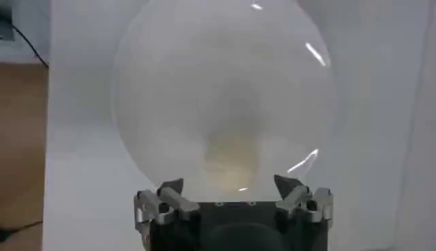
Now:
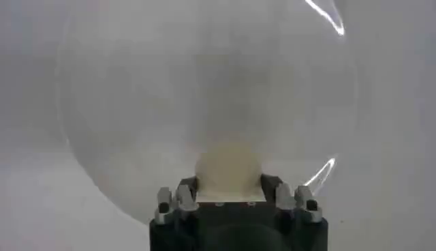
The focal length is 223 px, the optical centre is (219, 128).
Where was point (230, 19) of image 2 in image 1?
[245, 45]
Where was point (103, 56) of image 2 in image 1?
[148, 62]
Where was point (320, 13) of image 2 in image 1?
[311, 49]
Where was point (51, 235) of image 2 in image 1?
[87, 196]
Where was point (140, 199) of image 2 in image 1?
[160, 175]
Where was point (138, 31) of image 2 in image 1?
[176, 46]
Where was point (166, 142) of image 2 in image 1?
[185, 133]
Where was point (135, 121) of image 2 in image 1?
[165, 114]
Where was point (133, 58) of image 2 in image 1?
[169, 65]
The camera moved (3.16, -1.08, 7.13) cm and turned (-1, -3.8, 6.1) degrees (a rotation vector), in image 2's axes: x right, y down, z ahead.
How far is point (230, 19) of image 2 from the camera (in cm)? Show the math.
Match in image 1: (245, 45)
Lens distortion: small
Corrected for the turn = (245, 45) rotated by (1, 3.8, -6.1) degrees = (251, 37)
Disparity in x = 251 - 230 = 21 px
Pixels from centre = 251 - 219 = 32 px
Depth = (focal length * move right - pixels from centre * move ahead) / disparity = (223 * 3.16 - 32 * 7.13) / 21 = (704.68 - 228.16) / 21 = 476.52 / 21 = 22.7 cm
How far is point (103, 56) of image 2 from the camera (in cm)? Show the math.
Match in image 1: (148, 62)
Lens distortion: small
Corrected for the turn = (148, 62) rotated by (1, 3.8, -6.1) degrees = (157, 66)
Disparity in x = 157 - 103 = 54 px
Pixels from centre = 157 - 219 = -62 px
Depth = (focal length * move right - pixels from centre * move ahead) / disparity = (223 * 3.16 - (-62) * 7.13) / 54 = (704.68 - (-442.06)) / 54 = 1146.74 / 54 = 21.2 cm
